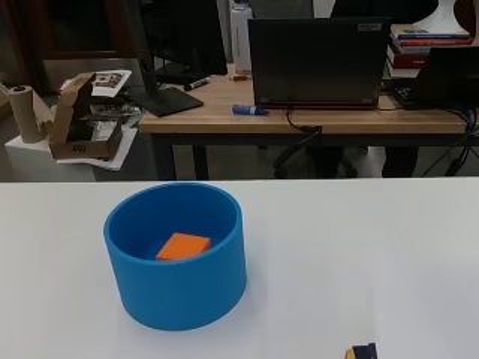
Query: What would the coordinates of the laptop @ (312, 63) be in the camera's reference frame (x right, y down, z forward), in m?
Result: (0.197, -0.324, 1.274)
